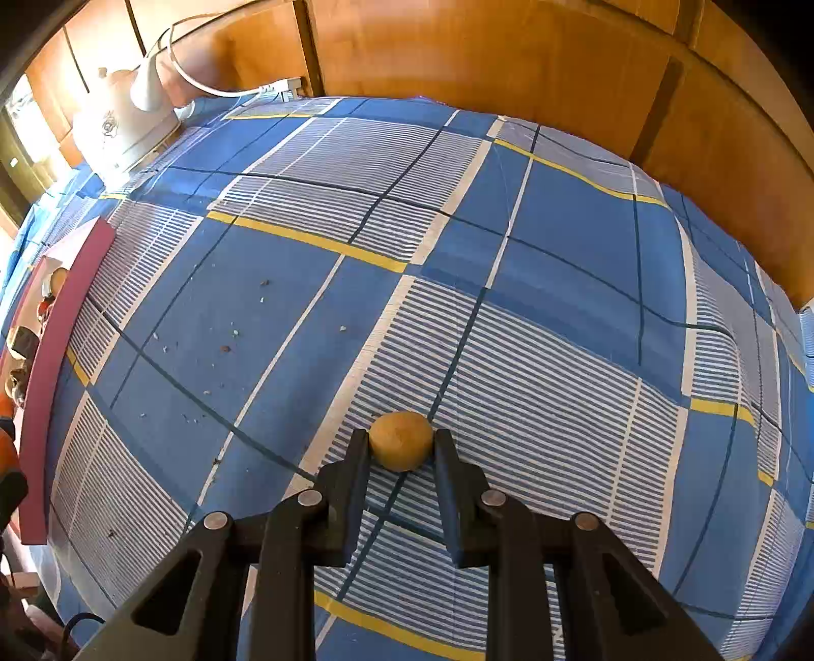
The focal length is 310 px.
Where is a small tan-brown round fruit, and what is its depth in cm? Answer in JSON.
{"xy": [400, 434], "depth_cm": 11.0}
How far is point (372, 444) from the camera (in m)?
0.11
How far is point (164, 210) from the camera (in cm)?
19.7
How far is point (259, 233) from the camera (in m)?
0.18
